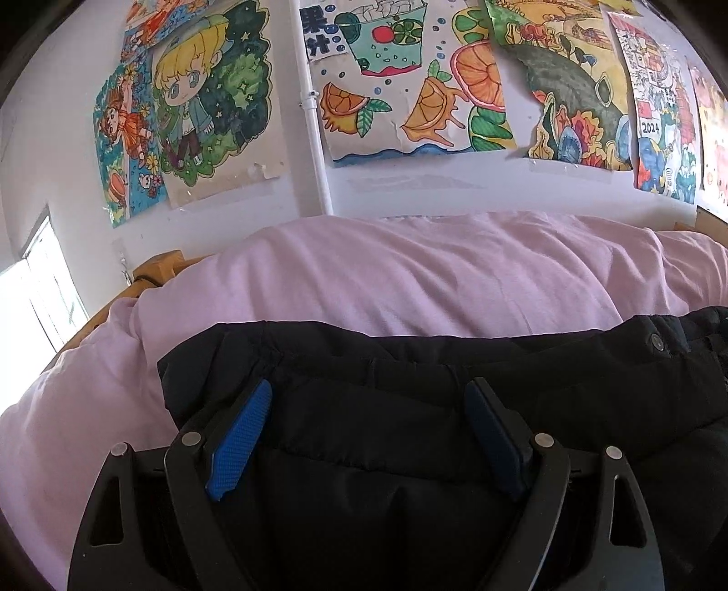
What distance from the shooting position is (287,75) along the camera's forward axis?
272mm

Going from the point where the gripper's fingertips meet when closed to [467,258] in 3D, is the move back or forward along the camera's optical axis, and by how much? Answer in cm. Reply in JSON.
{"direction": "forward", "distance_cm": 7.9}

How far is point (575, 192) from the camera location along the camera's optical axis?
333 millimetres

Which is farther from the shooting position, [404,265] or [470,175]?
[470,175]

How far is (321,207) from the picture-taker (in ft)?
1.227

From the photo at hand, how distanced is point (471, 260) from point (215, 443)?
20.3cm

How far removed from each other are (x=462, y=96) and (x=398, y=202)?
181mm

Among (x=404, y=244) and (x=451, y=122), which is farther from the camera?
(x=451, y=122)

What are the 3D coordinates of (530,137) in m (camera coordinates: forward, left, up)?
(0.302, -0.238, 0.244)

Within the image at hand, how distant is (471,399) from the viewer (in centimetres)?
9.8

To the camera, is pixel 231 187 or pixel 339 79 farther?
pixel 231 187

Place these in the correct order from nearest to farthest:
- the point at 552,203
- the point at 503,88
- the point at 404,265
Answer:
the point at 404,265 → the point at 503,88 → the point at 552,203

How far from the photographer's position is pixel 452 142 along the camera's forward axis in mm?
315

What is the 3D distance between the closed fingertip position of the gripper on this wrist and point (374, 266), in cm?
9.9

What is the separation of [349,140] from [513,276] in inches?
10.47

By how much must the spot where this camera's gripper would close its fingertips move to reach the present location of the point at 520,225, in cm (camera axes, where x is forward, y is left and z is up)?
(13.4, -16.8, 12.3)

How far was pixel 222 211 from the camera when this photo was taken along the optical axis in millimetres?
375

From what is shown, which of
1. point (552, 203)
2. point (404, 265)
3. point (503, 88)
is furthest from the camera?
point (552, 203)

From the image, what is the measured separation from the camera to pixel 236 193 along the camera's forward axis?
1.184ft

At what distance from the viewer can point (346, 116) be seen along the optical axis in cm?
30.6

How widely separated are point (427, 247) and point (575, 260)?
15.2cm

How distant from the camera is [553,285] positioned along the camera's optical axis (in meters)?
0.194

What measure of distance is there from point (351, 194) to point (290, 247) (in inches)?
6.80

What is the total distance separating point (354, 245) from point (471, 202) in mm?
227

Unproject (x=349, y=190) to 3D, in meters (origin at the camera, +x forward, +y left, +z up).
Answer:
(0.361, 0.021, 0.157)

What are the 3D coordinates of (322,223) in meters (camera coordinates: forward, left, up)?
(0.276, 0.043, 0.084)

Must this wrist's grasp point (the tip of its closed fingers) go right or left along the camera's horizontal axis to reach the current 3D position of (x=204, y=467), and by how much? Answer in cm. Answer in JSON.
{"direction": "left", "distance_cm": 4.2}
